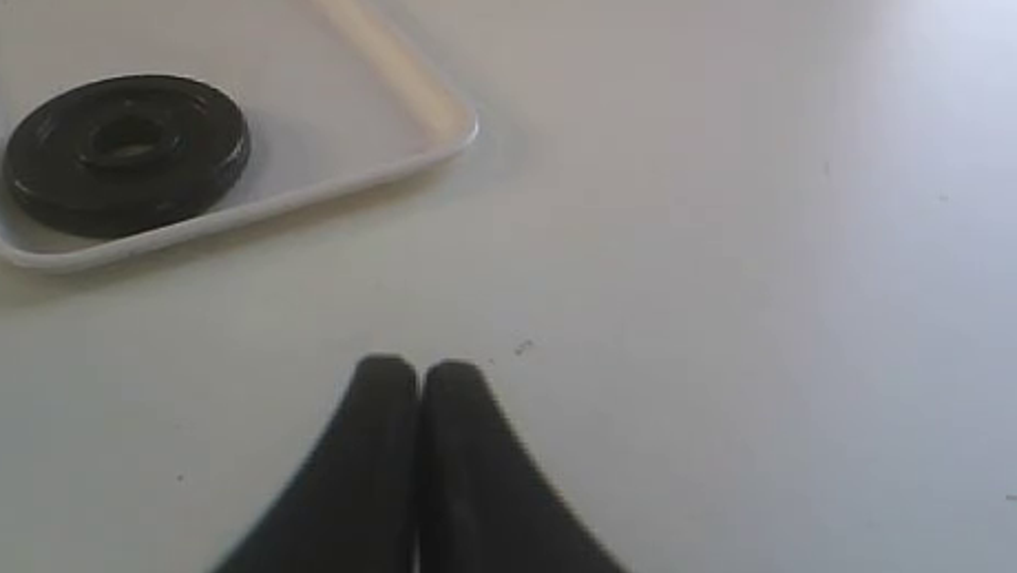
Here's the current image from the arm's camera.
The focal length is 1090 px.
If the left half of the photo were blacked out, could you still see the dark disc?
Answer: no
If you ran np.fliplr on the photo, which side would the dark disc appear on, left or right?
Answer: right
